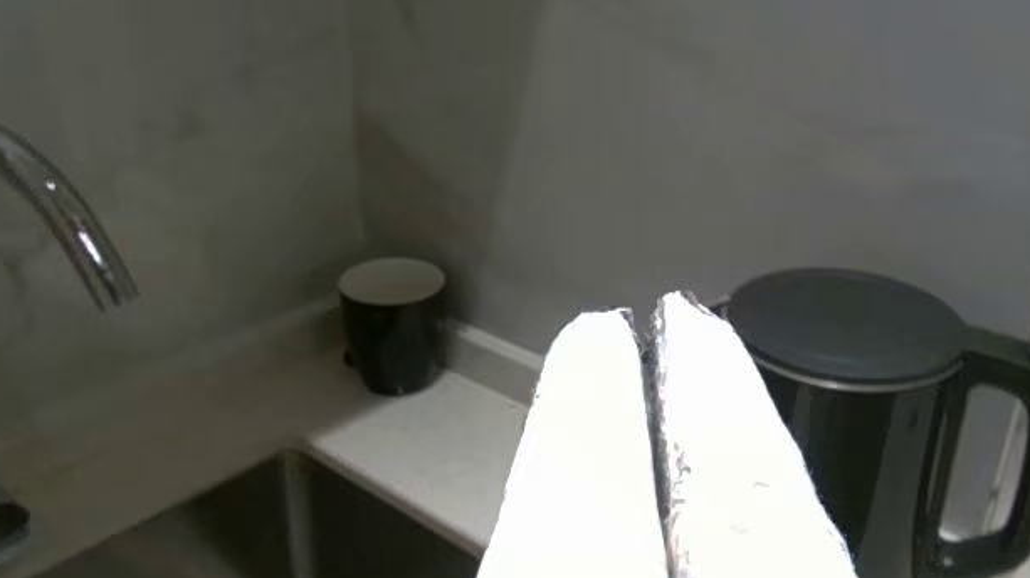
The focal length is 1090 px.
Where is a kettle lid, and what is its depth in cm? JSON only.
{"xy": [835, 325], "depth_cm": 59.0}
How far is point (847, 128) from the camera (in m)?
0.659
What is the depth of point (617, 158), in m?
0.789
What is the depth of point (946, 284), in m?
0.658
